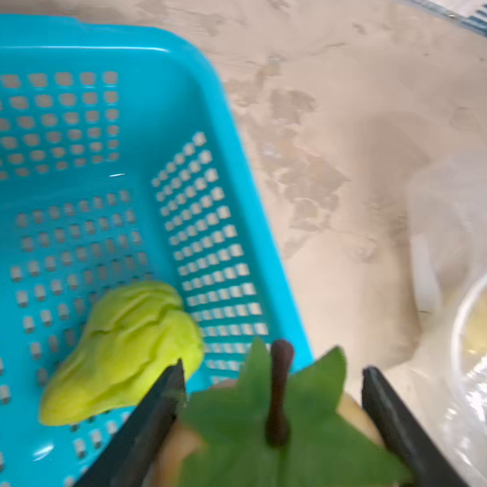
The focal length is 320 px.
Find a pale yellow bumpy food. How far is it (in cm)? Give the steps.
Location: (141, 333)
Endpoints: (45, 387), (187, 315)
Size in the image = √((187 − 45)² + (387 − 315)²) = 159 px
Physical size ≈ 8.3 cm
Depth = focal length × physical size / size in the image = 320 × 8.3 / 159 = 16.7 cm
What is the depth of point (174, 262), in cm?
23.3
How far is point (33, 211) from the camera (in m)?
0.21
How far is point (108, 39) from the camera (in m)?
0.15
